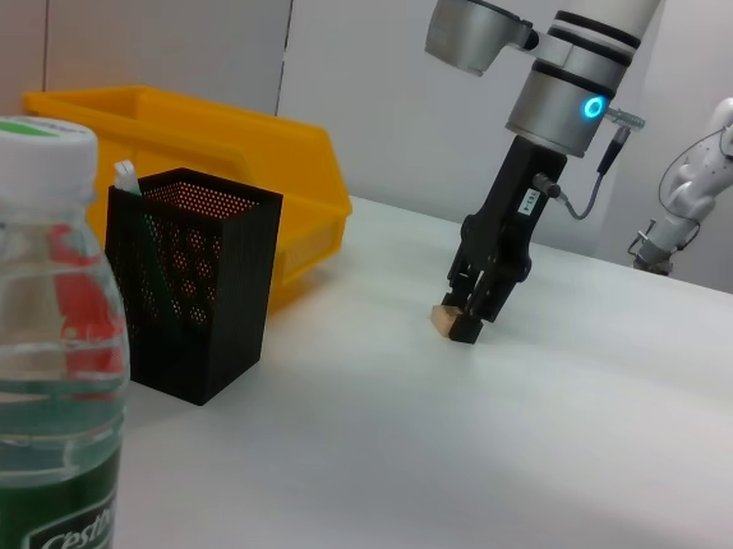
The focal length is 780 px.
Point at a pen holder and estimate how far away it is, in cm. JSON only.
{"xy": [189, 243], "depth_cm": 40.4}
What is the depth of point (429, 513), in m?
0.37
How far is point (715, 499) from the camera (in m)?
0.42
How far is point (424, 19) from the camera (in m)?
0.88
